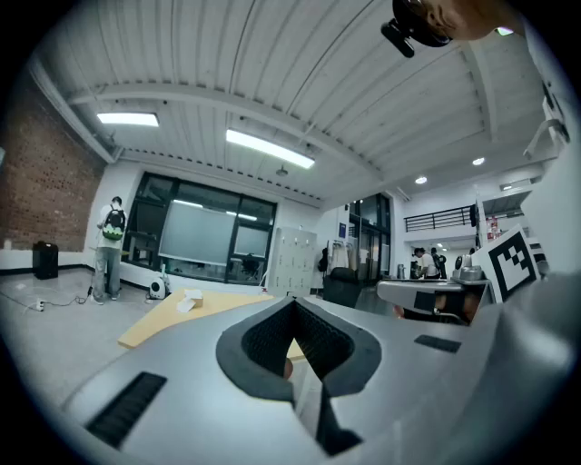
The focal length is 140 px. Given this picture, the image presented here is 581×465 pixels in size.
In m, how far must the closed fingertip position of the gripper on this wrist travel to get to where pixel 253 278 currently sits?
3.464

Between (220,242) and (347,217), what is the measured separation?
12.413 ft

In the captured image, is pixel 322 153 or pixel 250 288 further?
pixel 250 288

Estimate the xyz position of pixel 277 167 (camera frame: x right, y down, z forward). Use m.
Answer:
(-0.299, -1.258, 2.558)

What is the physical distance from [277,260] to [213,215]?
5.953 ft

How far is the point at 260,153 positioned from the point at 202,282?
2864 mm

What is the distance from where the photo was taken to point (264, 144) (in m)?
1.492

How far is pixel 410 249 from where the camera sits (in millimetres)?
6540

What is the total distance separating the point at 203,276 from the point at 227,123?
9.941ft

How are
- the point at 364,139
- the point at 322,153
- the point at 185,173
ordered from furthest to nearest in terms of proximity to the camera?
the point at 185,173 > the point at 322,153 > the point at 364,139

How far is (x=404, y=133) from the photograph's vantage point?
124.0 cm

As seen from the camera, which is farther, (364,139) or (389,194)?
(389,194)

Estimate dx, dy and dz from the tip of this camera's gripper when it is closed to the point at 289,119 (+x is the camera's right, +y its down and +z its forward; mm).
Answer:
(-47, -1381, 1253)

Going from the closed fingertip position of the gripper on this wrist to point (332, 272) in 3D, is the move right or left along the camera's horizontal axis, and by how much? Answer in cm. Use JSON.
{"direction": "right", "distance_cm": 52.8}

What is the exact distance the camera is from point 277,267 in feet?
8.854

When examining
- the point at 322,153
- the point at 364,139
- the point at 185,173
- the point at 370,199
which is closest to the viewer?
the point at 364,139

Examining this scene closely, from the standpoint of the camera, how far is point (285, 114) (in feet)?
4.421

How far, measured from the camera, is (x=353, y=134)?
1519mm

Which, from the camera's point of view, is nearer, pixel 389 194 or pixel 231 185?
pixel 231 185

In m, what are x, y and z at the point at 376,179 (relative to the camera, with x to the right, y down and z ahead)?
(1.453, -0.898, 2.080)

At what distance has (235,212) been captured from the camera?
10.387 ft

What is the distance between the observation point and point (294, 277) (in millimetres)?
2823

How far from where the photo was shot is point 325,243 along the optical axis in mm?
3789

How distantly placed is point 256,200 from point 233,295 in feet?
8.702

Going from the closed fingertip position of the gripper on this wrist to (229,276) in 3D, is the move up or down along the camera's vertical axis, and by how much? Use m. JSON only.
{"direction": "down", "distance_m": 1.019}

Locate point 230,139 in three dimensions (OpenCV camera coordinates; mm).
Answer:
(-758, -1118, 1403)

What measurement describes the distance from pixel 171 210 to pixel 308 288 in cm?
359.8
